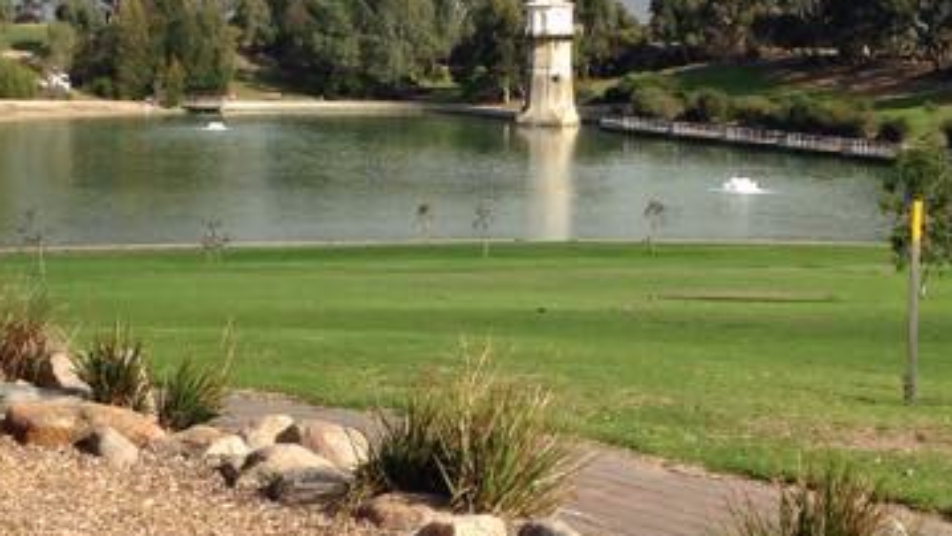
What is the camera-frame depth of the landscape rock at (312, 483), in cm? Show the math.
Edges: (264, 484), (351, 486)
Physical span across the view ≈ 35.5 cm
Span in pixels = √((351 - 264)² + (486 - 484)²) = 87 px
Focal length ≈ 1940 px
Distance = focal length × physical span / span in pixels = 1940 × 35.5 / 87 = 791.6 cm
